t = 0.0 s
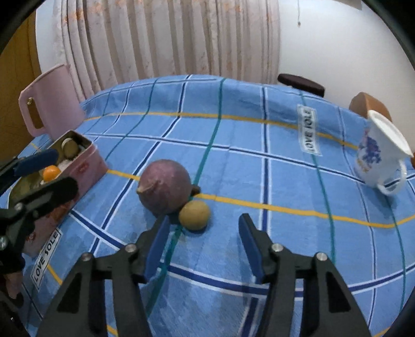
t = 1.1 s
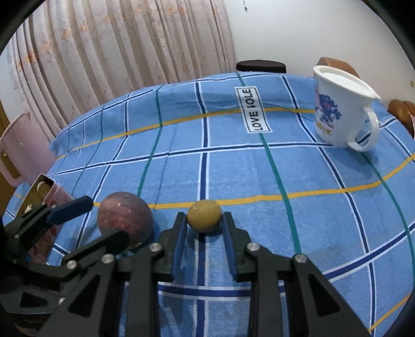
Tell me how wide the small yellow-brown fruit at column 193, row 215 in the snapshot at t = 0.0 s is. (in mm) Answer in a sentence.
The real-world width of the small yellow-brown fruit at column 193, row 215 in the snapshot at t = 0.0 s is close to 26 millimeters.
